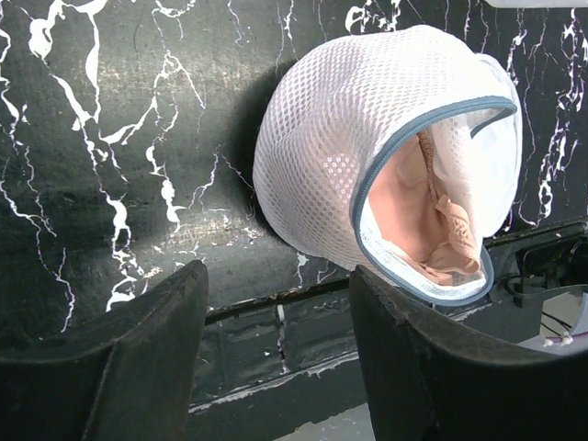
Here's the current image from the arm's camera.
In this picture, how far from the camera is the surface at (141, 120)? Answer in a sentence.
That's 9.8 inches.
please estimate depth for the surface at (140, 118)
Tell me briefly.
Approximately 9.7 inches.
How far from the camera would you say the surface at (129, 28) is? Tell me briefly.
Maybe 9.3 inches.
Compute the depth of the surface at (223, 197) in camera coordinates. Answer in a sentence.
It's roughly 11.1 inches from the lens.
